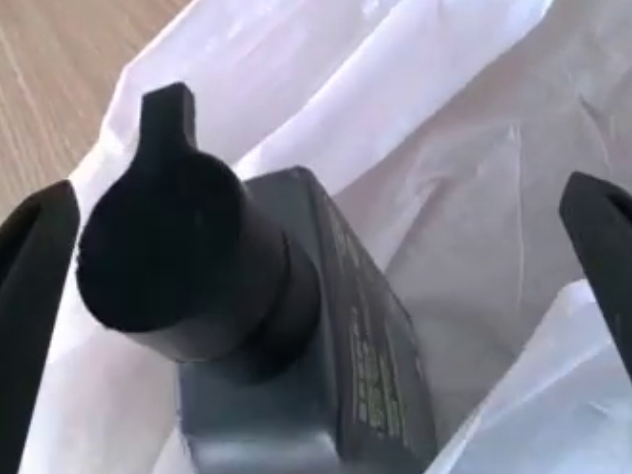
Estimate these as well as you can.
Along the camera's viewing axis, the squat black plastic bottle at [289, 350] is 4.4 inches out.
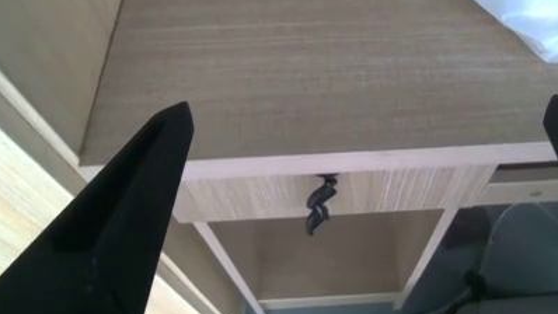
Along the camera's viewing axis, pixel [403, 67] is 13.6 inches out.
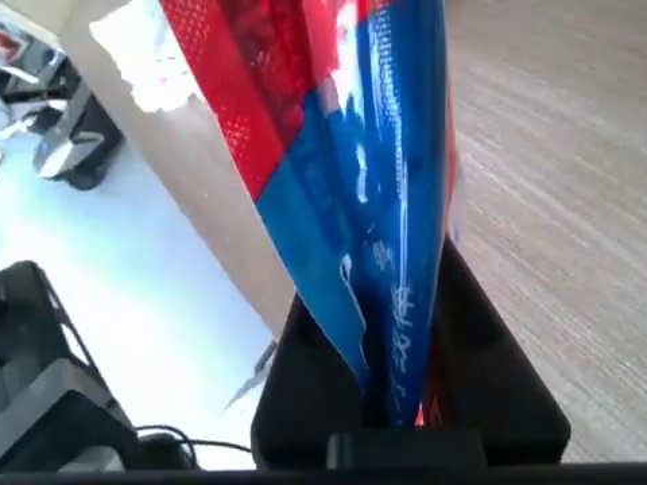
Along the camera's viewing axis, pixel [151, 124] is 20.5 inches out.
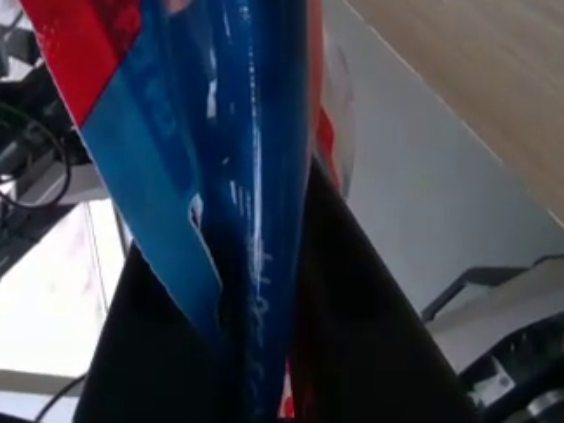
Along the camera's viewing axis, pixel [503, 100] is 16.4 inches out.
